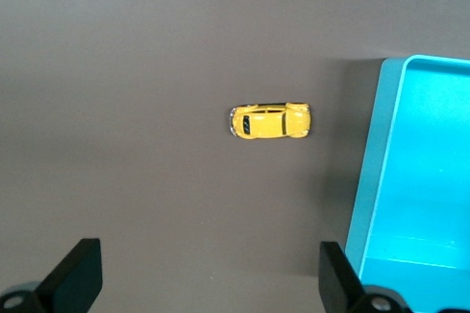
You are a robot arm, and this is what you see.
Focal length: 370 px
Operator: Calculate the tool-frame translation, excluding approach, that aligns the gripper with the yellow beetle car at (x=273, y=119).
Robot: right by 6.0 centimeters, then up by 1.4 centimeters
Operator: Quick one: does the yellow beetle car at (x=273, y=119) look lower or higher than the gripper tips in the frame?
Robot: higher
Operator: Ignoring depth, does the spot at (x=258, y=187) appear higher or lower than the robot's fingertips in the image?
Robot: higher
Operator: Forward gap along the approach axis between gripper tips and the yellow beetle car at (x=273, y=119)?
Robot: 33.4 centimeters
